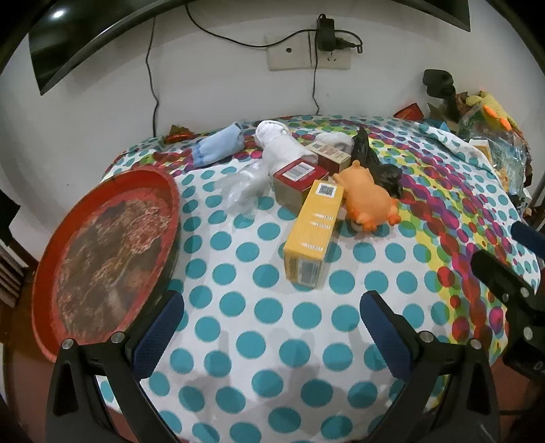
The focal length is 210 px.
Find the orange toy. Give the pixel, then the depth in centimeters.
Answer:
(370, 194), 19.0 centimeters

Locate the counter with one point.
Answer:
[259, 327]

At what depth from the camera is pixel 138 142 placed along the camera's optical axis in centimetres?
42.4

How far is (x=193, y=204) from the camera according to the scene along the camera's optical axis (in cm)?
27.0

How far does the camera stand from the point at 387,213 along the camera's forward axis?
18.5 cm

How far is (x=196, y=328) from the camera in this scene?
166mm

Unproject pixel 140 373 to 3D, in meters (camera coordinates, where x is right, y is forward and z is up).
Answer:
(-0.051, 0.056, -0.056)

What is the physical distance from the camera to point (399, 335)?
6.5 cm

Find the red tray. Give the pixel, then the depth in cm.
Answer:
(102, 252), 23.6 cm

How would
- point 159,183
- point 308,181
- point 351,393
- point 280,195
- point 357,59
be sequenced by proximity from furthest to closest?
1. point 357,59
2. point 159,183
3. point 280,195
4. point 308,181
5. point 351,393

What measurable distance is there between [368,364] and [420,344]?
0.323 ft

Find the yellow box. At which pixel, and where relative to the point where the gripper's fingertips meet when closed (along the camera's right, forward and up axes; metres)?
(311,227), offset (0.031, 0.029, 0.038)

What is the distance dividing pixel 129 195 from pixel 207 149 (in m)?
0.165

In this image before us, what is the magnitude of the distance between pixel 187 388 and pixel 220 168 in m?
0.298

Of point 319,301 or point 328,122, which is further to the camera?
point 328,122

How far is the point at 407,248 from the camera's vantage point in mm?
190

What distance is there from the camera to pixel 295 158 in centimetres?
24.5

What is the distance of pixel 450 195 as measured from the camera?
22.9 centimetres

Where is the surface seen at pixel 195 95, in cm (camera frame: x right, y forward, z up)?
(-16.4, 36.1, 29.2)

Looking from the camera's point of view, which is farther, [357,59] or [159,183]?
[357,59]

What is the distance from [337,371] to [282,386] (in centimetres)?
4.4
